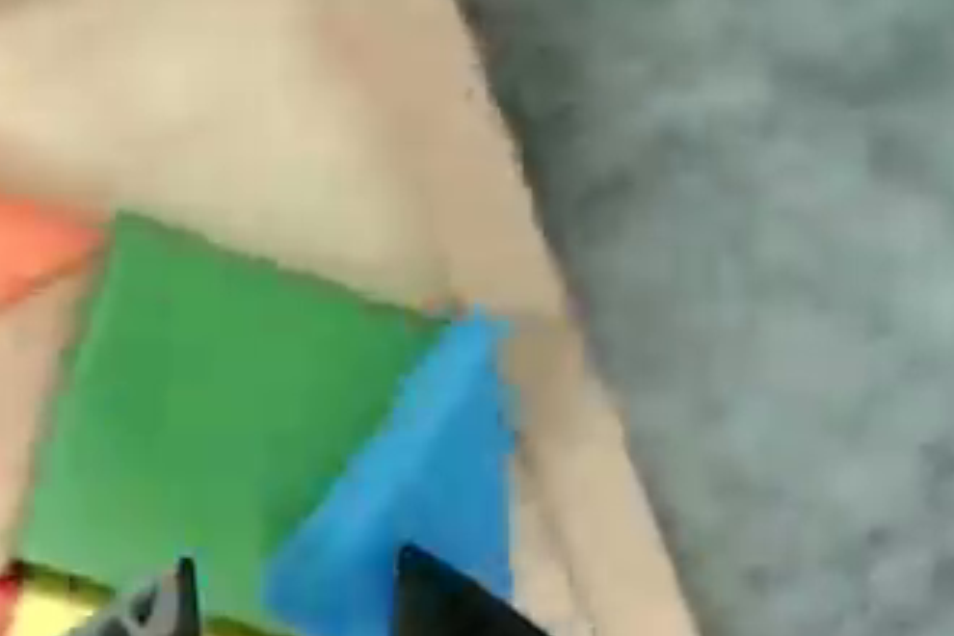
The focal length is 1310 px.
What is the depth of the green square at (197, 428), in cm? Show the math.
True span ≈ 2.8 cm
Edges: (65, 384), (336, 474)
Span in the image = √((336 - 65)² + (474 - 384)²) = 286 px
Depth = focal length × true span / span in the image = 1310 × 2.8 / 286 = 12.8 cm
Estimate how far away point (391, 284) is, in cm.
13.0
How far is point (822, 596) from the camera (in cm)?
14.7
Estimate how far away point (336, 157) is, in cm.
12.3
